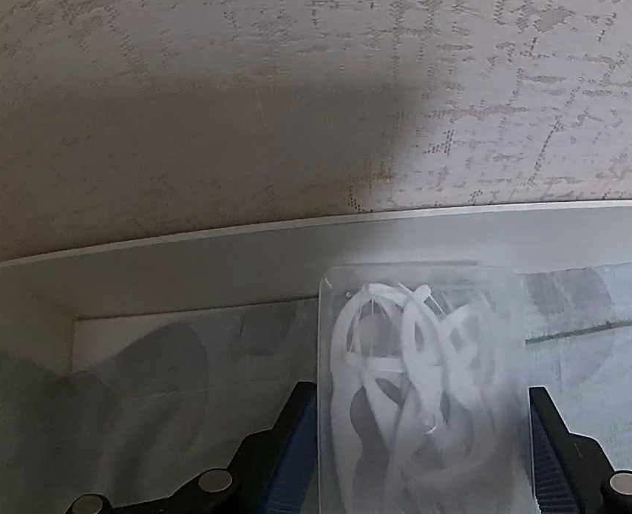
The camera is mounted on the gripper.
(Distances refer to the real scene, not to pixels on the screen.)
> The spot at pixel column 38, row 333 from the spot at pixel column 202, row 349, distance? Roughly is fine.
0.07 meters.
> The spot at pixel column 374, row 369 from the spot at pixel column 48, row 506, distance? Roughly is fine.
0.14 meters.
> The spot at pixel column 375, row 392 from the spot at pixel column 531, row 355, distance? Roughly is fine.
0.06 meters.
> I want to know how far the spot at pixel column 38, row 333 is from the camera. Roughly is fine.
0.15 meters.
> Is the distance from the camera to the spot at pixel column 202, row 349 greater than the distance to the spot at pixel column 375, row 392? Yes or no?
Yes.
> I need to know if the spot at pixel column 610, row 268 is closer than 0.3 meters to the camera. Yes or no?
Yes.
